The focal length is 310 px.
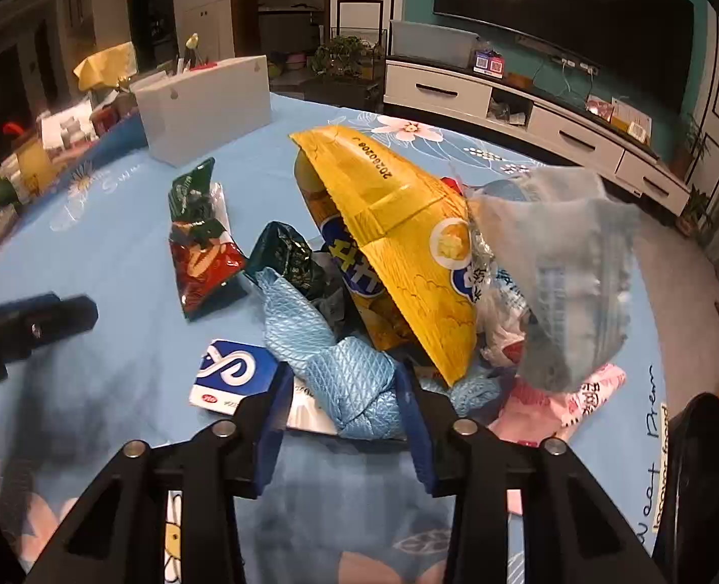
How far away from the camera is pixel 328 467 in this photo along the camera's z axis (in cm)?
13.7

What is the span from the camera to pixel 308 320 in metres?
0.146

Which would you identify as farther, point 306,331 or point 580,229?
point 306,331

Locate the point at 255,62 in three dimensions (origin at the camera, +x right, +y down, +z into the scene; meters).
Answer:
(-0.145, -0.330, 0.337)

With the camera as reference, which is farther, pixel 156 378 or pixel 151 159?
pixel 151 159

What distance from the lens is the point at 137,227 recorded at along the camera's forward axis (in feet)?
0.826

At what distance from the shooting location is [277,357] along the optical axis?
0.144 metres

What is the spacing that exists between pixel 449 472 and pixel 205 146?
442 mm

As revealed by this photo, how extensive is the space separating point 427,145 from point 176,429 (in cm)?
41.6

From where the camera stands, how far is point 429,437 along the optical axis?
0.249 feet

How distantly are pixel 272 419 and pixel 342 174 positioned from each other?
8.6 centimetres

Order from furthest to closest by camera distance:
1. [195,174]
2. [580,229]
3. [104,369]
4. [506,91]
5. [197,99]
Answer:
[506,91] > [197,99] > [195,174] > [104,369] > [580,229]

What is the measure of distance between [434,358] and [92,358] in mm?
225

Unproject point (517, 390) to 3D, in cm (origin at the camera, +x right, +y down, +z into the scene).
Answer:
(6.9, 4.3, 11.8)

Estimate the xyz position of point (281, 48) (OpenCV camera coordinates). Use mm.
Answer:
(-789, -2564, 2454)

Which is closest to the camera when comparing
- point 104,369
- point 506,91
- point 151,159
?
point 104,369

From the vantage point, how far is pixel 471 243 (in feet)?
0.361

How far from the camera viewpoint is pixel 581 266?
61 mm

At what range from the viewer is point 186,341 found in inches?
6.96

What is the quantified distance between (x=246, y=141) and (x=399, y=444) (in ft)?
1.366

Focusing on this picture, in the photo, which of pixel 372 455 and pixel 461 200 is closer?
pixel 461 200

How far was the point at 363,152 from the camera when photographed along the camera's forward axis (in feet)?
0.354

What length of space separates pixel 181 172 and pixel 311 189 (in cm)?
30.7
